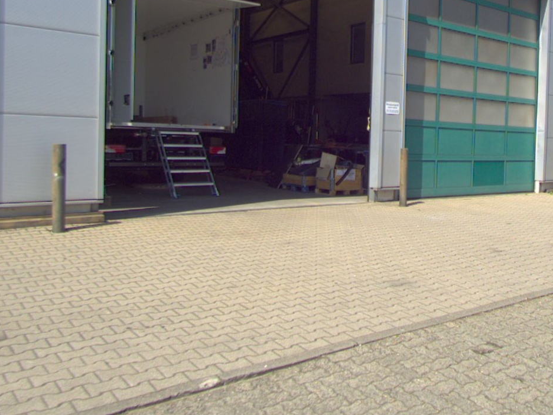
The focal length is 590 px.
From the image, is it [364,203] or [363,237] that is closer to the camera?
[363,237]

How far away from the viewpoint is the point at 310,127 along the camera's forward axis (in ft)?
74.5

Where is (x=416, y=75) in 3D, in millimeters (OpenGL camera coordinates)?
(2713, 2454, -11003)

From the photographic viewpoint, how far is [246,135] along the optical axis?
1529 centimetres

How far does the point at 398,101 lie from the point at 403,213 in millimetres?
2186

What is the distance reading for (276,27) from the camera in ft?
81.6

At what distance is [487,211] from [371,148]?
2.36 m

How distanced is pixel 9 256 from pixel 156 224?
2.07 metres

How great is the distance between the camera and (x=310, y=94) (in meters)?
22.6

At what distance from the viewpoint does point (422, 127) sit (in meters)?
11.2

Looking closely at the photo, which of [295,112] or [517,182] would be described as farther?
[295,112]

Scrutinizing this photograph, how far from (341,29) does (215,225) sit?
1502cm

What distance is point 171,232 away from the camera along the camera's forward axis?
7491 millimetres

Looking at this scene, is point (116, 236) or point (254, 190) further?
point (254, 190)

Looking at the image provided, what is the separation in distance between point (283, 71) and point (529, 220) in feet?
55.0

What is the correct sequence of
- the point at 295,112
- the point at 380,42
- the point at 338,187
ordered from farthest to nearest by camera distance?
the point at 295,112
the point at 338,187
the point at 380,42

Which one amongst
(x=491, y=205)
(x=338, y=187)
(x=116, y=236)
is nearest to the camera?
(x=116, y=236)

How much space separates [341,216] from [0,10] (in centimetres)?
513

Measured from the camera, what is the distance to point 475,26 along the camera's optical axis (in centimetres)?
1178

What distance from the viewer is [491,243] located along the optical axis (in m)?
7.30

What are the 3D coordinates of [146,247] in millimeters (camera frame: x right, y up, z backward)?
(-1370, -402, -6678)

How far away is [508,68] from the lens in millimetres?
12497

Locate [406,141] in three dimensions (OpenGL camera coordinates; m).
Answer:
(2.49, 1.21, -11.02)
